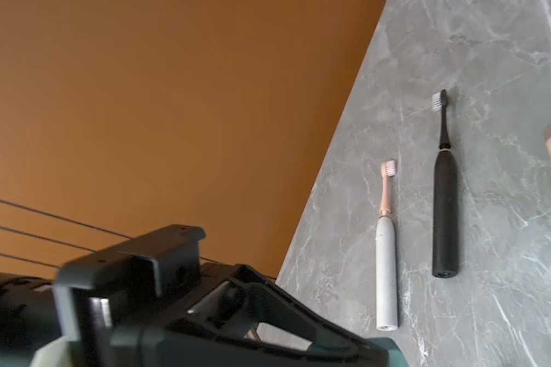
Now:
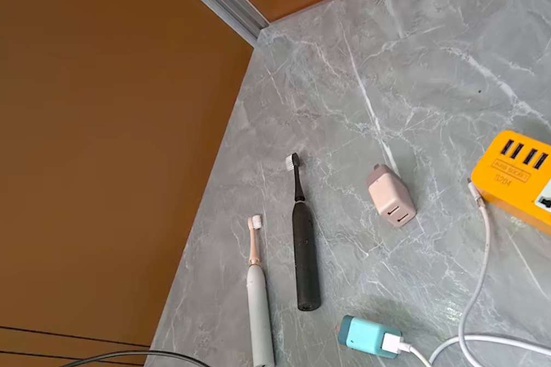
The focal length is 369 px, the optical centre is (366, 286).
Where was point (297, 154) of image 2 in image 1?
[446, 92]
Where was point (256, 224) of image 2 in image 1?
[389, 170]
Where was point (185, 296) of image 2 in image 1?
[311, 237]
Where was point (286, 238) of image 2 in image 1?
[423, 191]
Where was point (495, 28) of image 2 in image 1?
out of view
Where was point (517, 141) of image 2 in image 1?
out of view
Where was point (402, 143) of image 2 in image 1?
out of view
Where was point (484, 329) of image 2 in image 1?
out of view
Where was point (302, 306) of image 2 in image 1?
[437, 272]
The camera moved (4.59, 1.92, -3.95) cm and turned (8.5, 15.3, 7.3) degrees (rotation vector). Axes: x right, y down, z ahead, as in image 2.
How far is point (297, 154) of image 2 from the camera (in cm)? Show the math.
Same point in image 1: (446, 92)
Lens distortion: small, but non-square pixels can throw off triangulation
Depth by eye ≈ 51.6 cm
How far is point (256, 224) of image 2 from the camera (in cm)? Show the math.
Same point in image 1: (389, 170)
Lens distortion: small, but non-square pixels can throw off triangulation
Depth by eye ≈ 54.1 cm
